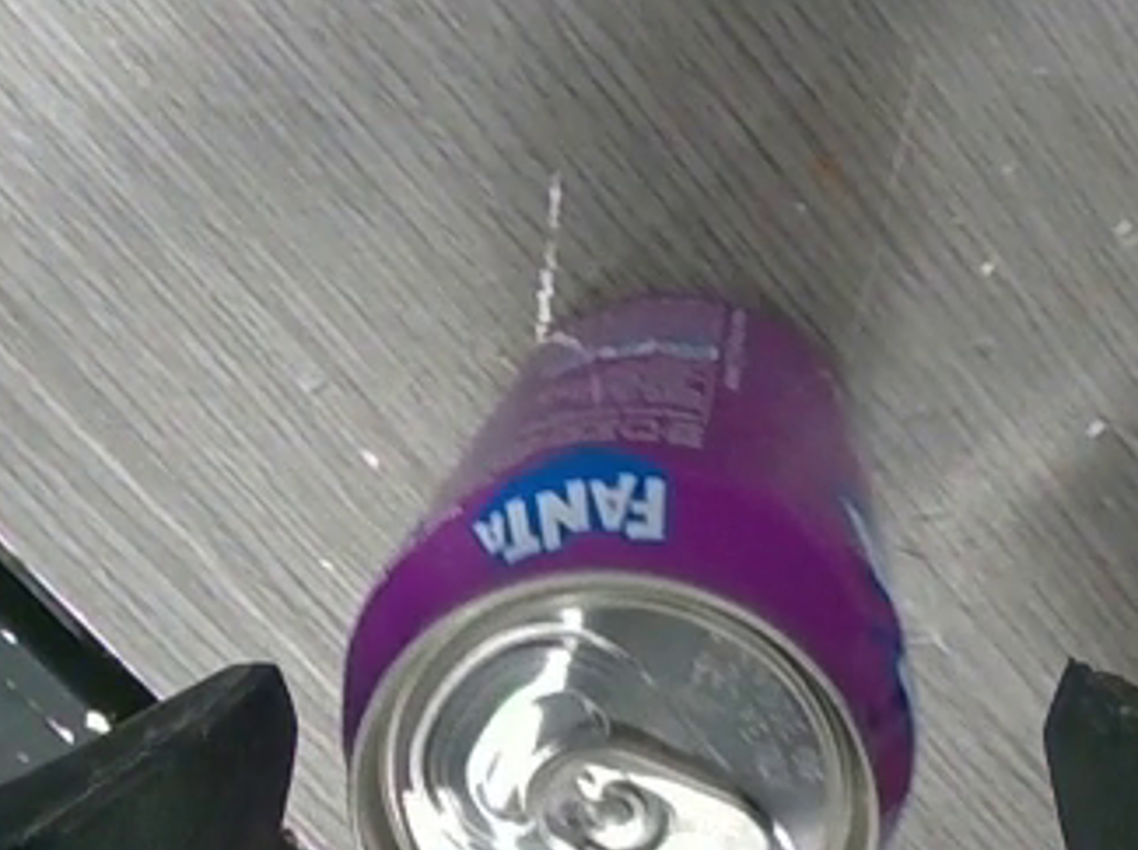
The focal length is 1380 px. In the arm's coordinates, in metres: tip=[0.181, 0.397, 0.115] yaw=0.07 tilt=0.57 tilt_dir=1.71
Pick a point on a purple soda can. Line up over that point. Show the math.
Purple soda can: pixel (635, 729)
Where the gripper would land: (664, 697)
Error right in the image ≈ -0.003 m
Error up in the image ≈ 0.002 m
Image right, in the arm's axes = (cos(yaw), sin(yaw)) = (cos(0.07), sin(0.07)) = (0.998, 0.070)
Image up, in the arm's axes = (-sin(yaw), cos(yaw)) = (-0.070, 0.998)
Move = error right · image right + error up · image up = -0.003 · (0.998, 0.070) + 0.002 · (-0.070, 0.998) = (-0.003, 0.002) m
New position = tip + move = (0.181, 0.397) + (-0.003, 0.002) = (0.178, 0.399) m
Length of the move = √((-0.003)² + 0.002²) = 0.004 m
Lined up to begin with (within 0.02 m)? 0.004 < 0.02, so yes
